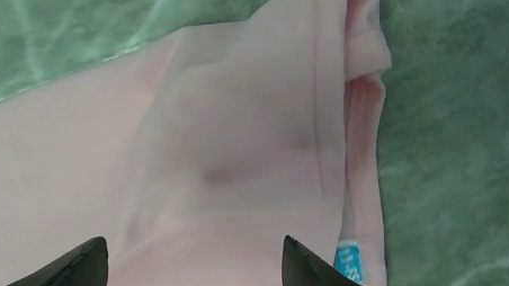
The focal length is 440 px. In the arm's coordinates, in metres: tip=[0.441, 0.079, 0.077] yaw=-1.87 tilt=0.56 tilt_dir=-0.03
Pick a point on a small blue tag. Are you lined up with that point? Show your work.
Small blue tag: at (348, 261)
Where the gripper would land: (218, 196)
Error right in the image ≈ 0.060 m
Error up in the image ≈ -0.031 m
Image right, in the arm's axes = (cos(yaw), sin(yaw)) = (cos(-1.87), sin(-1.87)) = (-0.295, -0.956)
Image up, in the arm's axes = (-sin(yaw), cos(yaw)) = (0.956, -0.295)
Move = error right × image right + error up × image up = 0.060 × (-0.295, -0.956) + (-0.031) × (0.956, -0.295) = (-0.047, -0.048) m
New position = tip + move = (0.441, 0.079) + (-0.047, -0.048) = (0.394, 0.031) m
Length of the move = √((-0.047)² + (-0.048)²) = 0.067 m
Lined up (within 0.02 m)? 0.067 ≥ 0.02, so no
